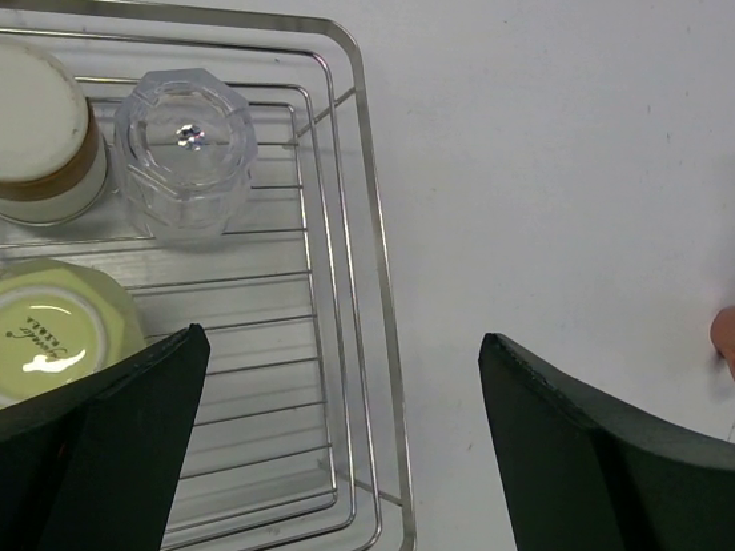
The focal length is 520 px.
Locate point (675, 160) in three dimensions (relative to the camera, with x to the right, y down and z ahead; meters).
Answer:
(0.318, -0.119, 0.537)

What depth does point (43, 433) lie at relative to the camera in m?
0.07

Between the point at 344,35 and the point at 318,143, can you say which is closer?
the point at 344,35

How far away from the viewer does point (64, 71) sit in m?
0.23

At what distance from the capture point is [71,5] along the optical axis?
0.804 feet

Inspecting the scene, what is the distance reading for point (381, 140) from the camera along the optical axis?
416 millimetres

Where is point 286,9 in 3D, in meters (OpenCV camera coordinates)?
(-0.062, -0.203, 0.397)

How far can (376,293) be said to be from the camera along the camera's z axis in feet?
1.32

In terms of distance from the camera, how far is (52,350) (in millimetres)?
200

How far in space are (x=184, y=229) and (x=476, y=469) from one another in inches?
11.54

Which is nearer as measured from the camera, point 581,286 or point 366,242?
point 366,242

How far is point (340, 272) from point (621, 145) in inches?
12.55

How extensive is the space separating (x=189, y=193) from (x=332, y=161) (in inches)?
6.61

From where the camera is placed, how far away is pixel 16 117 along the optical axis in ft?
0.74

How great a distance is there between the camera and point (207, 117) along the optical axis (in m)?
0.26

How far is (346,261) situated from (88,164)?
191mm

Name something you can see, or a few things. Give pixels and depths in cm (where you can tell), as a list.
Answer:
- upturned clear glass tumbler (185,151)
- upturned pale yellow-green mug (32,337): 19.8 cm
- upturned brown-and-cream cup (19,132): 22.4 cm

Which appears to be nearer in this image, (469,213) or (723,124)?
(469,213)
